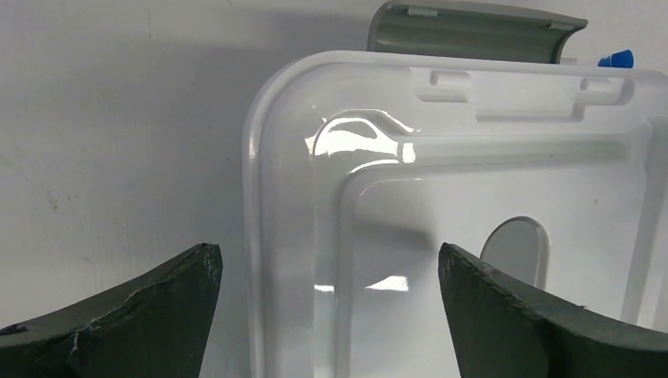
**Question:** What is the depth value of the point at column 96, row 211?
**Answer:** 25cm.

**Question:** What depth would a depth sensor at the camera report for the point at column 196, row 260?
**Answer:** 12cm.

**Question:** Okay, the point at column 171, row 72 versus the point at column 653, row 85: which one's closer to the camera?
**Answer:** The point at column 653, row 85.

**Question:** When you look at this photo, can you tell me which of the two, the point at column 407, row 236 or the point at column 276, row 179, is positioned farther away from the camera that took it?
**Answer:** The point at column 407, row 236.

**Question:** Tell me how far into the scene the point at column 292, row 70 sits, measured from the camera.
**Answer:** 13cm.

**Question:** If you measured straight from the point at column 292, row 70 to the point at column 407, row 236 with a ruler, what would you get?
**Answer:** 7cm.

